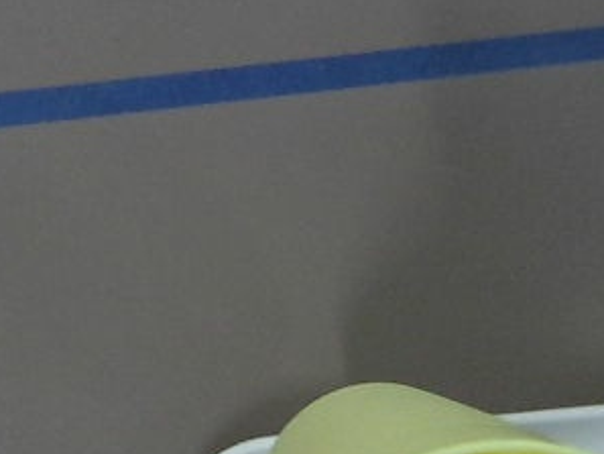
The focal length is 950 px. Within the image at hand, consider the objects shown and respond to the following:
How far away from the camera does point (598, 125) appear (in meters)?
0.289

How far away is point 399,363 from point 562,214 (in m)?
0.065

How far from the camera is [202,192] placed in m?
0.271

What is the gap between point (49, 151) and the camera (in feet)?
0.865

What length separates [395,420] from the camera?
0.219m

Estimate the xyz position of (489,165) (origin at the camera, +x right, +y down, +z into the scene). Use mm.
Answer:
(54, -18, 284)

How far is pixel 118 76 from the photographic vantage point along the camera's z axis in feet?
0.874

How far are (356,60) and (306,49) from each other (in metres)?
0.015

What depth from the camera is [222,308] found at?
27.2 cm

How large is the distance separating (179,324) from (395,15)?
110 mm

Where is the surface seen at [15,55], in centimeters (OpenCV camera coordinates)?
(-8.2, -4.9, 26.2)

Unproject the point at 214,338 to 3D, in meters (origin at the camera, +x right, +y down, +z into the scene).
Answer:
(-0.025, 0.032, 0.271)

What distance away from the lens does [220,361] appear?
27.2 centimetres

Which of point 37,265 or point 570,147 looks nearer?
point 37,265

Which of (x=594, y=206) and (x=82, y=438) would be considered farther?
(x=594, y=206)

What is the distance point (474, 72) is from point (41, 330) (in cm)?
14.6

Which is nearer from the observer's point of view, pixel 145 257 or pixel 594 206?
pixel 145 257

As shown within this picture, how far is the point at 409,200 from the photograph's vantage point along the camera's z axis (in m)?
0.280

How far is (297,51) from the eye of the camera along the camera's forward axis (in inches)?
10.81

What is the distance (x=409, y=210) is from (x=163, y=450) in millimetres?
98

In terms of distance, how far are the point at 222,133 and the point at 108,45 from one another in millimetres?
41
